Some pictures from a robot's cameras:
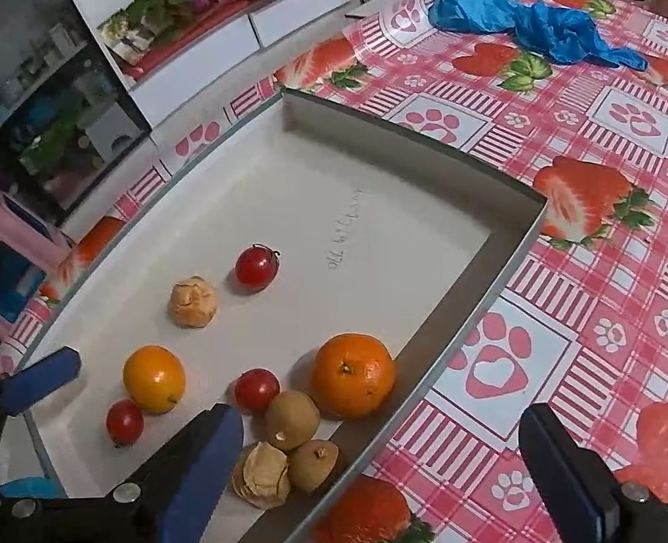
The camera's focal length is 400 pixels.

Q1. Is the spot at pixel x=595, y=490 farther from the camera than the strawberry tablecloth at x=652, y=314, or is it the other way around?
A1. The strawberry tablecloth at x=652, y=314.

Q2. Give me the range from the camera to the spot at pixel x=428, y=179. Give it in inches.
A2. Approx. 9.5 inches.

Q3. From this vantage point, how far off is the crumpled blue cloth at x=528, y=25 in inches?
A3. Approx. 12.7 inches.

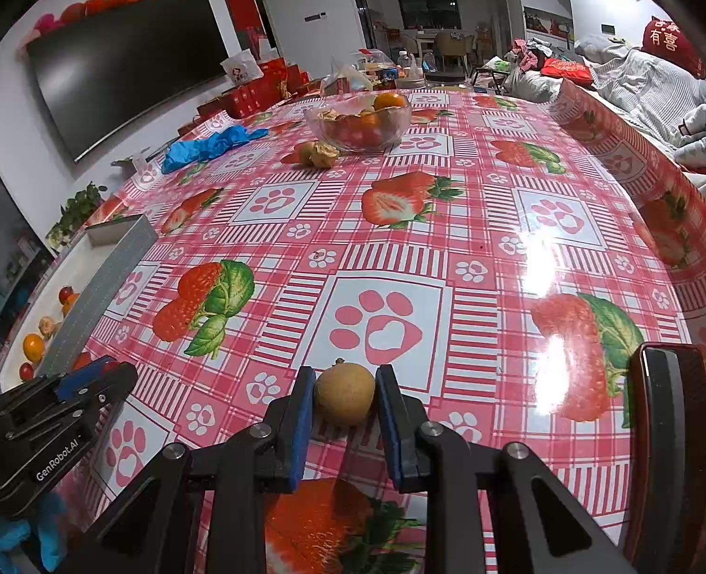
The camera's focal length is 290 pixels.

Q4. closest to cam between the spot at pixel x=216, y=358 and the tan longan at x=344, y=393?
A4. The tan longan at x=344, y=393.

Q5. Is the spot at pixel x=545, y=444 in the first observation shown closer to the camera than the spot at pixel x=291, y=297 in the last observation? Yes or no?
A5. Yes.

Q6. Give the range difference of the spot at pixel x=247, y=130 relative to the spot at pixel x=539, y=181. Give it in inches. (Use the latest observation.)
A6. Approx. 11.5 inches.

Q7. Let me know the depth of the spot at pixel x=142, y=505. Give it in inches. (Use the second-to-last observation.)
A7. Approx. 2.6 inches.

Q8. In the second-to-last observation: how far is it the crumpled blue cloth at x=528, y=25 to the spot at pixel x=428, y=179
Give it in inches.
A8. Approx. 10.0 inches.

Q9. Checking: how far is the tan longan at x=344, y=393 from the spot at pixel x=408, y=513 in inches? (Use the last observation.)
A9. Approx. 2.3 inches.

